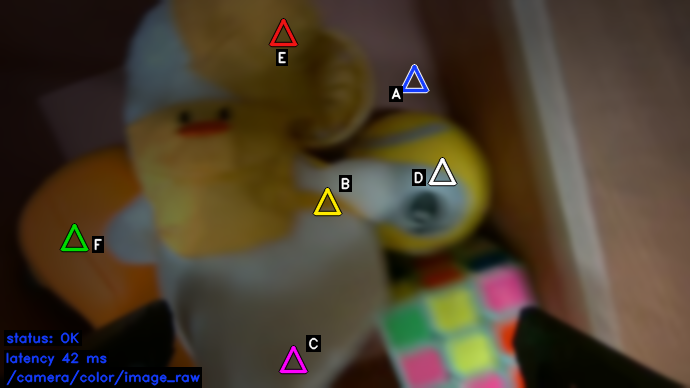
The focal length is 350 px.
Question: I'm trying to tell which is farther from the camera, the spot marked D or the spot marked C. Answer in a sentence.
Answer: Seen from the camera, of the spot marked D and the spot marked C the further one is the spot marked D.

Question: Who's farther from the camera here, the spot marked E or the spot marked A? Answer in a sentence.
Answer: Comparing the spot marked E with the spot marked A, the object at greater depth is the spot marked A.

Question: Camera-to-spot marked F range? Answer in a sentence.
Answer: The spot marked F has a depth from the camera of 12.2 centimeters.

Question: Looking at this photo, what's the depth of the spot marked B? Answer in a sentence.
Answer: Along the camera's viewing axis, the spot marked B is 10.7 centimeters out.

